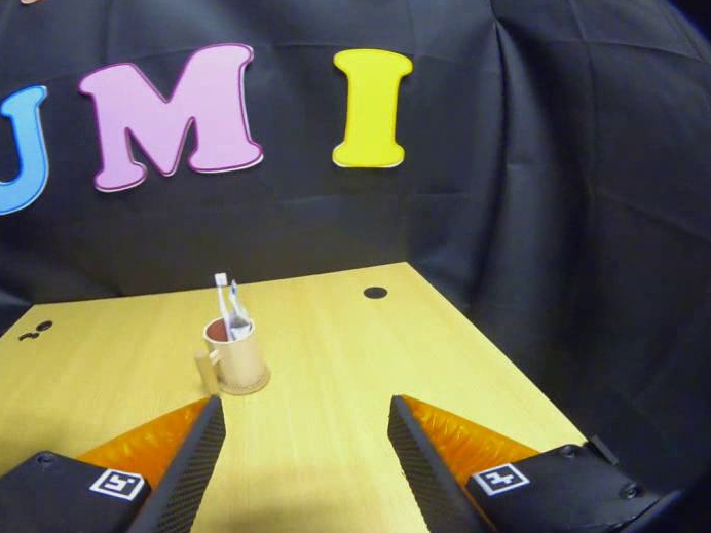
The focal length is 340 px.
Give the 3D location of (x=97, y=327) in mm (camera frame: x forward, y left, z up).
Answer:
(580, 588, -167)

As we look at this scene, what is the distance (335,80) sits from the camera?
1.946 feet

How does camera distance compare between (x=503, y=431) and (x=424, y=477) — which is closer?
(x=424, y=477)

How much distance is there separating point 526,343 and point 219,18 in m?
1.096

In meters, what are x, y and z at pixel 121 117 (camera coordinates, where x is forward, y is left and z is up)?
(0.464, 0.444, 0.338)

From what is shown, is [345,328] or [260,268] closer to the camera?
[345,328]

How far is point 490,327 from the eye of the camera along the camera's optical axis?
828 mm

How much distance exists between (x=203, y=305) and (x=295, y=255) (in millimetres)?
259

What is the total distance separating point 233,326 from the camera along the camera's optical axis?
445 mm

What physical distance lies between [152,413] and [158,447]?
1.373 feet

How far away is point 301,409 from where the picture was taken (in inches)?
16.77

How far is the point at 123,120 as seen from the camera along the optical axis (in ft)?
1.541

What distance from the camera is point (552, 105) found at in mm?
604

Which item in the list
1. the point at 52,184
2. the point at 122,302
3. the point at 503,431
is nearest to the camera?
the point at 503,431

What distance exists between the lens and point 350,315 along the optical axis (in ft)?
2.178

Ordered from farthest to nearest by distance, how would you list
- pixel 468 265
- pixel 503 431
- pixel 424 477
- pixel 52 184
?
pixel 468 265
pixel 52 184
pixel 503 431
pixel 424 477

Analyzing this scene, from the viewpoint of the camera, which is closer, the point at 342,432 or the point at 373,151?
the point at 342,432

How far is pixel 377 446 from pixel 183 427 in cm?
33.1

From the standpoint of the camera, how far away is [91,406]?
365 millimetres

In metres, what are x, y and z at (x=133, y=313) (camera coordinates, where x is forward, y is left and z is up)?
(0.652, 0.525, -0.134)

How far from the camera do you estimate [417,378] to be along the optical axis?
1.583 ft

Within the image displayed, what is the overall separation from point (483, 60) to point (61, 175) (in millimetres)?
1061

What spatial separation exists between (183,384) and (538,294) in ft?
2.588
